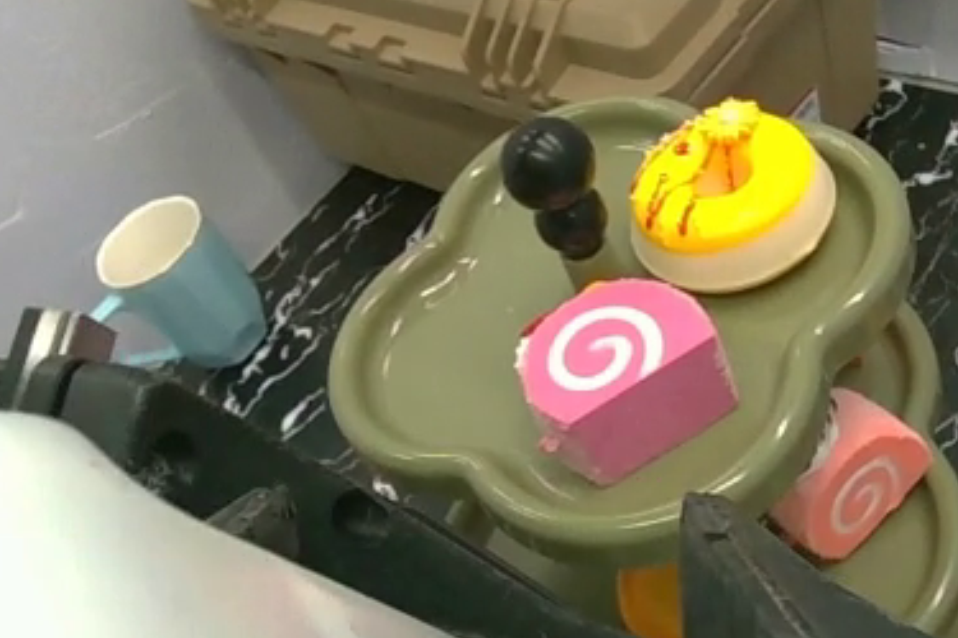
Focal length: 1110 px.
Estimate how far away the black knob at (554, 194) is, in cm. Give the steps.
Physical span ≈ 4.5 cm
Edges: (540, 119), (566, 257)
Apparent span = sqrt((566 - 540)^2 + (257 - 119)^2) = 140 px
Depth = focal length * physical span / apparent span = 1110 * 4.5 / 140 = 35.7 cm
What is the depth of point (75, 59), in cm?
77.0
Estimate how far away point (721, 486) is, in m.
0.311
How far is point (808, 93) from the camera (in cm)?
66.6
